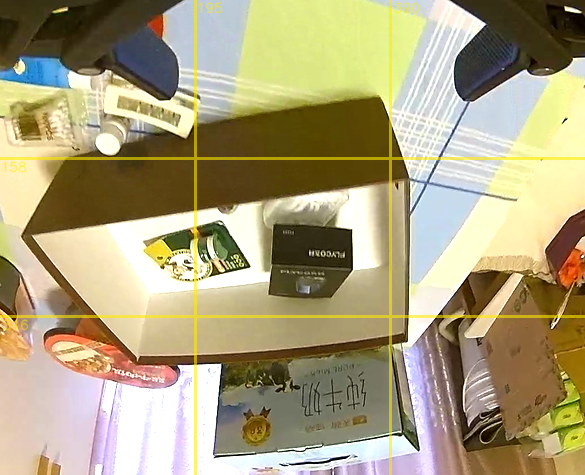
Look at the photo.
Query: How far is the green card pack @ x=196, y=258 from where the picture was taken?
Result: I'd say 50.8 cm.
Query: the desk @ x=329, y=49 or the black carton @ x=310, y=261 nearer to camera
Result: The desk is the nearer one.
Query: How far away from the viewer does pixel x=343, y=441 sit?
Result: Roughly 48.4 cm from the viewpoint.
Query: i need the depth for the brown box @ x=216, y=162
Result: Maybe 33.7 cm.
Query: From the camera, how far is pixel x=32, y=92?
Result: The camera is 34.8 cm from pixel x=32, y=92.
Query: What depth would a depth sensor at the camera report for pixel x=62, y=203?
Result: It's 34.7 cm away.
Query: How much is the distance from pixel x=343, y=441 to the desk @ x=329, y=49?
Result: 44.3 cm or so.
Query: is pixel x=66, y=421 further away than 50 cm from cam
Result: Yes
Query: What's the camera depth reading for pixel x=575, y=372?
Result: 88.8 cm, roughly.
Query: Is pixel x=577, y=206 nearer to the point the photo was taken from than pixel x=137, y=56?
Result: No
